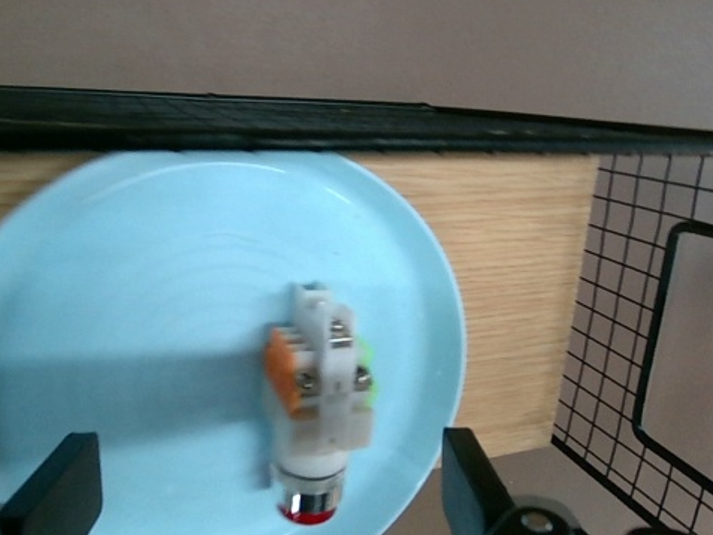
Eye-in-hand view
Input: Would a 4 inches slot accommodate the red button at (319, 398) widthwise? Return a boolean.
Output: true
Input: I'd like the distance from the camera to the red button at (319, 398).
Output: 8.5 inches
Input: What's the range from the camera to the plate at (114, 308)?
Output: 7.9 inches
